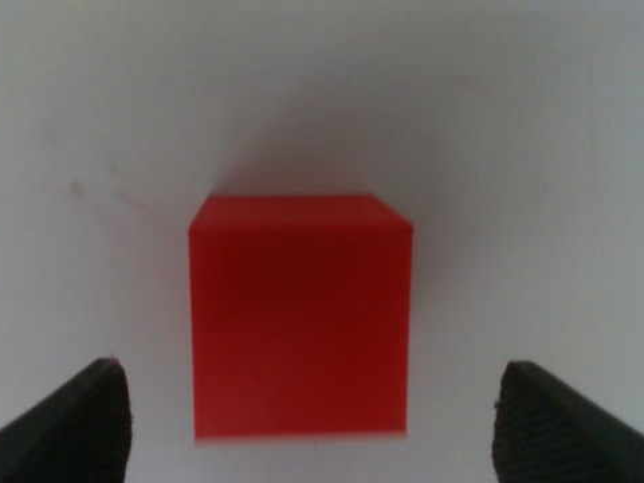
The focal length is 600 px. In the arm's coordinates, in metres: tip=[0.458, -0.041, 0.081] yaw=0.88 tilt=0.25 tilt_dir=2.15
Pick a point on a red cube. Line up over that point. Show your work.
Red cube: pixel (301, 260)
Going straight down, the gripper lands at: (301, 381)
Error right in the picture ≈ 0.000 m
Error up in the picture ≈ 0.027 m
Picture right, in the arm's axes = (cos(yaw), sin(yaw)) = (cos(0.88), sin(0.88)) = (0.637, 0.771)
Picture up, in the arm's axes = (-sin(yaw), cos(yaw)) = (-0.771, 0.637)
Move = error right × picture right + error up × picture up = 0.000 × (0.637, 0.771) + 0.027 × (-0.771, 0.637) = (-0.021, 0.017) m
New position = tip + move = (0.458, -0.041) + (-0.021, 0.017) = (0.437, -0.024) m
Distance to move = √((-0.021)² + 0.017²) = 0.027 m
Lined up before the move (within 0.02 m)? 0.027 ≥ 0.02, so no
